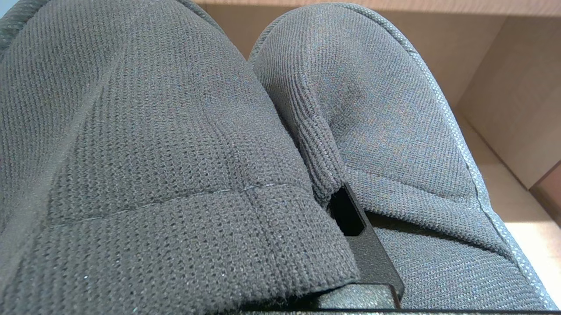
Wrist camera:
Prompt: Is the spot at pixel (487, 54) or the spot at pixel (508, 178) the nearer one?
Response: The spot at pixel (508, 178).

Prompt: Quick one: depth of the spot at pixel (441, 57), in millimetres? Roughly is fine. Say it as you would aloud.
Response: One thousand one hundred eighty-six millimetres.

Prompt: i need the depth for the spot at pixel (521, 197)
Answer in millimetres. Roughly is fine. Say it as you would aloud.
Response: Nine hundred seventy millimetres.

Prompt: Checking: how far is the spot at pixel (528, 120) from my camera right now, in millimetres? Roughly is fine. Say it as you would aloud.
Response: One thousand nineteen millimetres.

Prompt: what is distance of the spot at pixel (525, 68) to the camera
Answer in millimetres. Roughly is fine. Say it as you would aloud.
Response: One thousand twenty-four millimetres.

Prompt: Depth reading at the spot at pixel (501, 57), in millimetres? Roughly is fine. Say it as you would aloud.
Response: One thousand one hundred twenty-nine millimetres.

